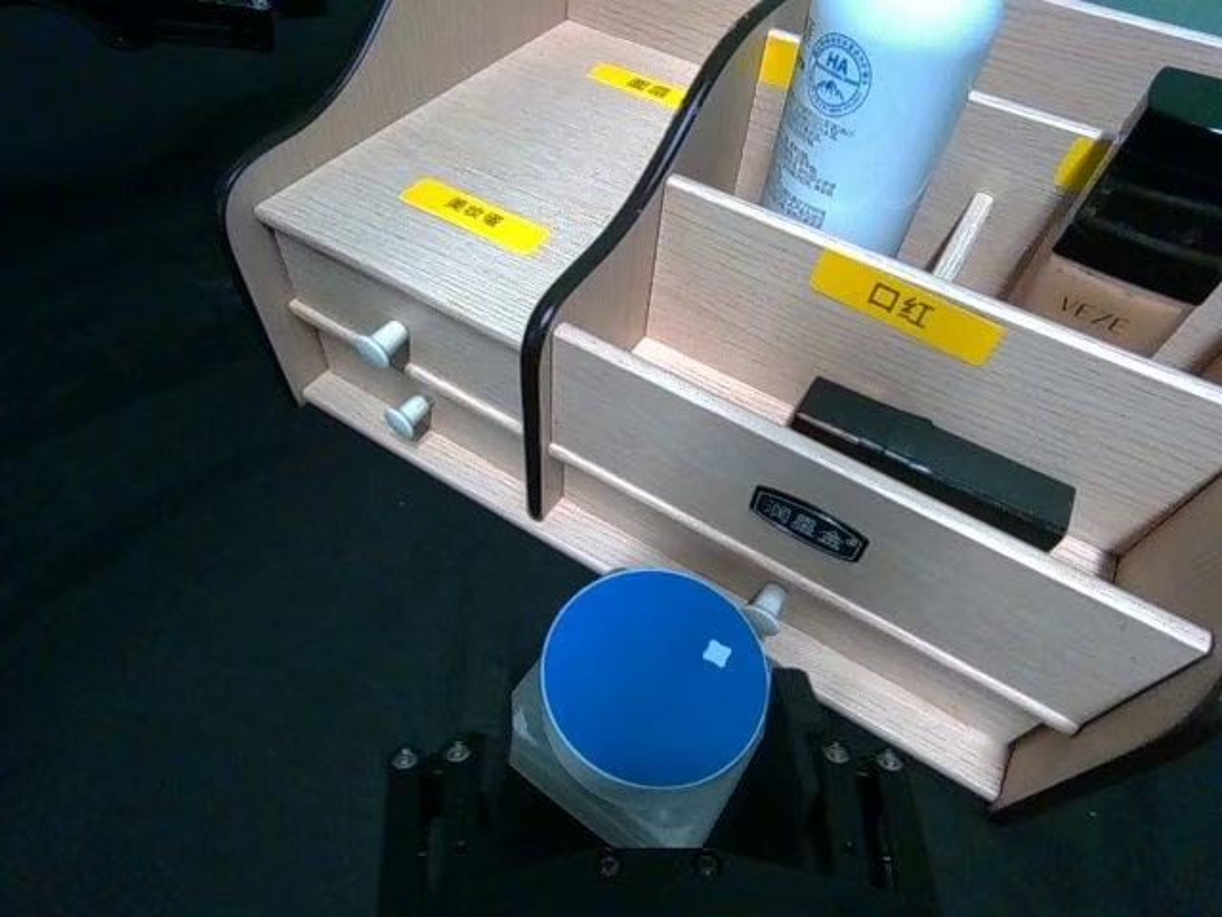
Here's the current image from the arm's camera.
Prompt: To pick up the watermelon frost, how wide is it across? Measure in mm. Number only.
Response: 53

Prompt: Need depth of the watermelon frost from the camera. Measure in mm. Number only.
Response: 173

